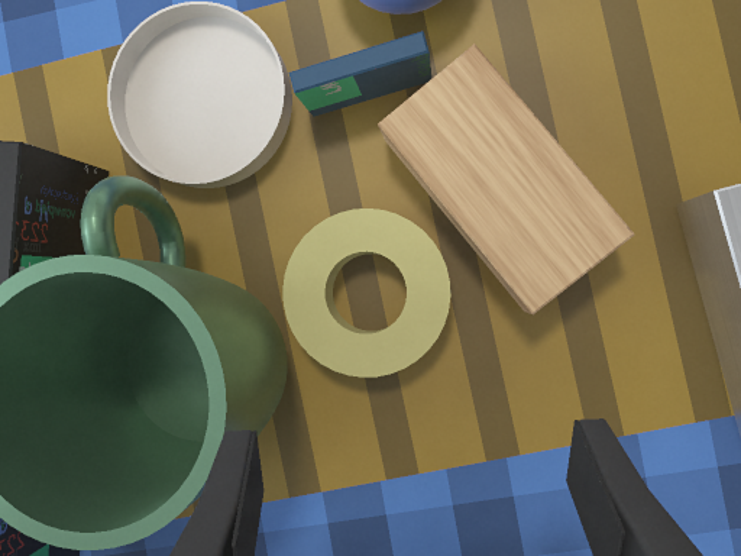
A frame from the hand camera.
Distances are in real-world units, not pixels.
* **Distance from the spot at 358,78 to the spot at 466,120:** 43 millimeters
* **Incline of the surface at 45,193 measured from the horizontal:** 90°
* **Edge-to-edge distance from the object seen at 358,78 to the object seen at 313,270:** 44 millimeters
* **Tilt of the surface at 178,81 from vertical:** 90°
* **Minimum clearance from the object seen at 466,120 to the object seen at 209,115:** 41 millimeters
